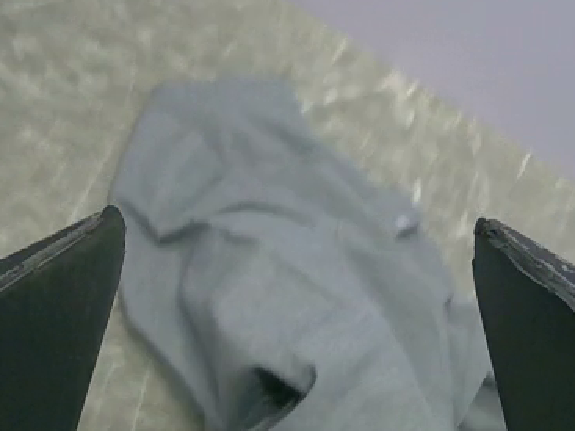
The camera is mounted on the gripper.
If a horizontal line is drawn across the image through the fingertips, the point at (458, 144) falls above it.
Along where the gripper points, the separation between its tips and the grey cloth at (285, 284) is 90 millimetres.
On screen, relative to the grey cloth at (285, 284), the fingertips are higher.
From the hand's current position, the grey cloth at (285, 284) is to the left.
